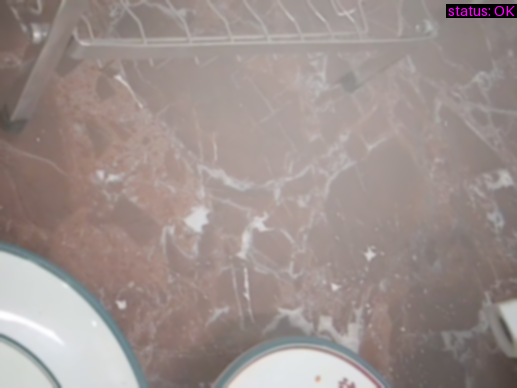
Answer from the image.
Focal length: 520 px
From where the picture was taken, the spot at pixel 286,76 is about 18 inches away.
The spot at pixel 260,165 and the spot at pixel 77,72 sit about 6 inches from each other.
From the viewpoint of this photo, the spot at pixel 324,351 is 14 inches away.
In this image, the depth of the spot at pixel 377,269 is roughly 17 inches.
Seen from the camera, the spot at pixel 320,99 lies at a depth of 18 inches.
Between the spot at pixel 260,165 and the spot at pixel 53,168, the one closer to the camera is the spot at pixel 53,168.
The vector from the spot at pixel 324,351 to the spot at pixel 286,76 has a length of 8 inches.
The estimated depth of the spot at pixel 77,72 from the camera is 12 inches.
